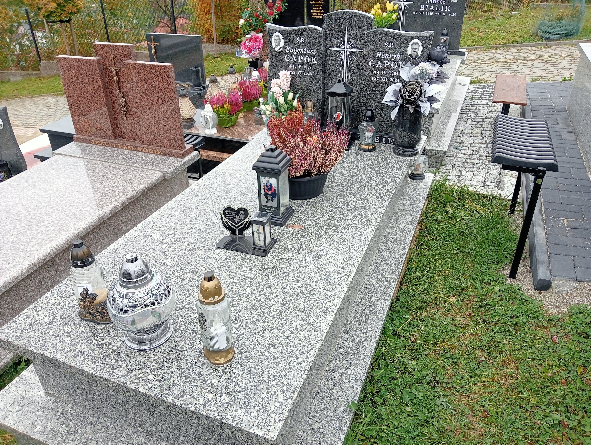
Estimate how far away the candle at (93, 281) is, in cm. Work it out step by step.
Edge pixels: (79, 239), (97, 323)
Real size ≈ 28.6 cm
Size in the image = sqrt((97 - 79)^2 + (323 - 239)^2) = 86 px
Focal length ≈ 480 px
Distance = focal length * real size / size in the image = 480 * 28.6 / 86 = 159.6 cm
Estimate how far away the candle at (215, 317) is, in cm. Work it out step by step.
Edge pixels: (209, 271), (219, 364)
Real size ≈ 29.2 cm
Size in the image = sqrt((219 - 209)^2 + (364 - 271)^2) = 94 px
Distance = focal length * real size / size in the image = 480 * 29.2 / 94 = 149.1 cm
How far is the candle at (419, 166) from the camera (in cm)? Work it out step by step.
Edge pixels: (423, 147), (410, 178)
Real size ≈ 21.8 cm
Size in the image = sqrt((423 - 410)^2 + (178 - 147)^2) = 34 px
Distance = focal length * real size / size in the image = 480 * 21.8 / 34 = 307.8 cm
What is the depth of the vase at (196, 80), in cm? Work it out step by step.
Edge pixels: (195, 66), (198, 91)
Real size ≈ 28.8 cm
Size in the image = sqrt((198 - 195)^2 + (91 - 66)^2) = 25 px
Distance = focal length * real size / size in the image = 480 * 28.8 / 25 = 553.0 cm
